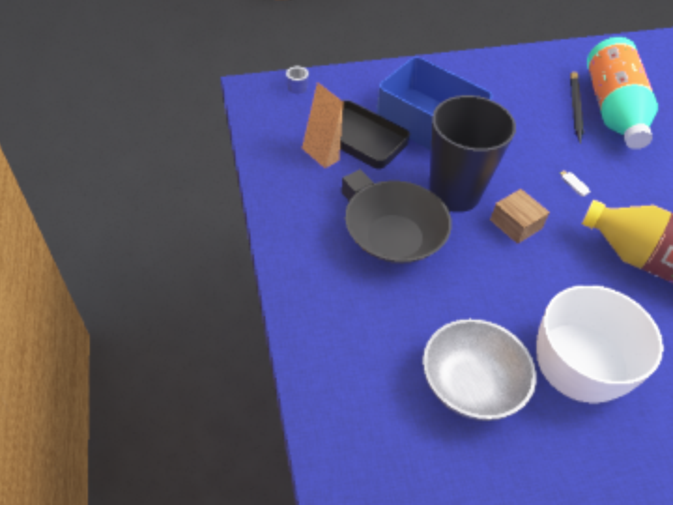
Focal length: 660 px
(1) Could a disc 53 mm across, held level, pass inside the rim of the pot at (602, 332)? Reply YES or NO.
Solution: YES
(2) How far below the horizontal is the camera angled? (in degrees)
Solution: 52
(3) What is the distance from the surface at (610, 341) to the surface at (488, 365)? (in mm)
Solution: 136
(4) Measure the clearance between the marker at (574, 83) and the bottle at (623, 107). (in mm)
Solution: 14
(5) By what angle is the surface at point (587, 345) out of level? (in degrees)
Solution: 0
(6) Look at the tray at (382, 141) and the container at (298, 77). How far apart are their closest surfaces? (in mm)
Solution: 61
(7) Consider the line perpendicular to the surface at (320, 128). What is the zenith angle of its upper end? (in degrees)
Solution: 76
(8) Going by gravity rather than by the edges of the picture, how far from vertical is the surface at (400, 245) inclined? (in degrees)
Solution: 89
